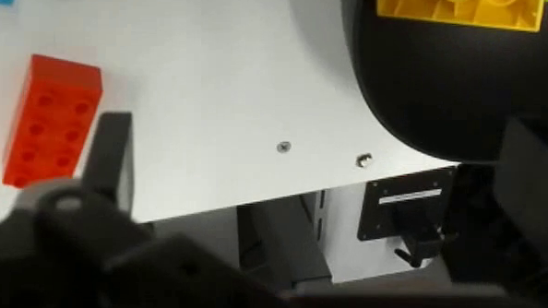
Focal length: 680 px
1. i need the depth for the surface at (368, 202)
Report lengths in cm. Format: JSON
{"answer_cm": 103.9}
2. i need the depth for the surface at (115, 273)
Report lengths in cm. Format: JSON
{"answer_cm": 9.2}
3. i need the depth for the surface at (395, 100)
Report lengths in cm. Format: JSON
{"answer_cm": 28.6}
